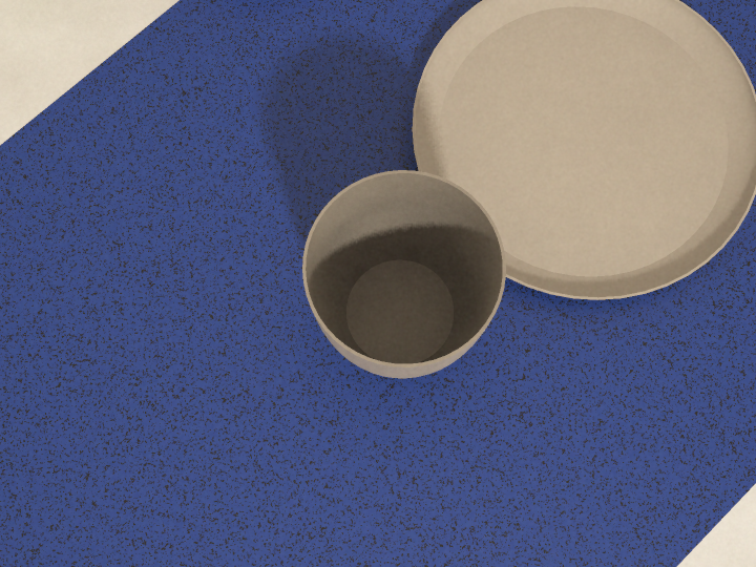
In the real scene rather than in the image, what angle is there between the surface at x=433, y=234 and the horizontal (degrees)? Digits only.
79

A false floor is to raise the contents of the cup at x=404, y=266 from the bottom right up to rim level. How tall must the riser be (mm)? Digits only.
89

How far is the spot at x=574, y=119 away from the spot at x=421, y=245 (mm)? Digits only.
109

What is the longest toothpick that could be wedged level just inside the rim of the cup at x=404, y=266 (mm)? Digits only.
77

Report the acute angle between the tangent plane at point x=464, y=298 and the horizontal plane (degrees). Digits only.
74

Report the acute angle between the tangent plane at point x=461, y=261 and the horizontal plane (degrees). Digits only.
78

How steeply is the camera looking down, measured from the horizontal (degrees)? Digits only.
77

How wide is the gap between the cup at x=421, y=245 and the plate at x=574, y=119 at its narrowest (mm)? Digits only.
13

